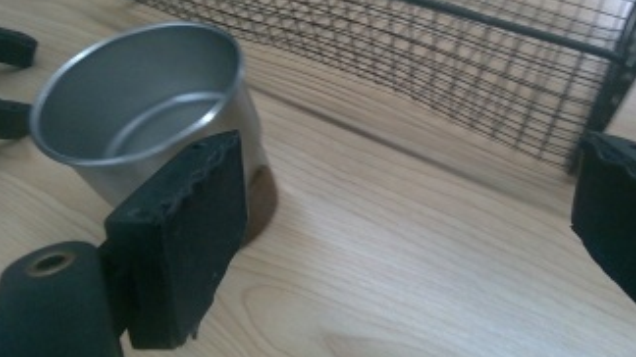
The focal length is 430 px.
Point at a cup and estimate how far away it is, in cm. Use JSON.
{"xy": [148, 93], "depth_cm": 20.3}
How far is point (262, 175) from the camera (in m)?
0.195
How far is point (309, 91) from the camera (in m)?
0.274
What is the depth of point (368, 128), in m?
0.250
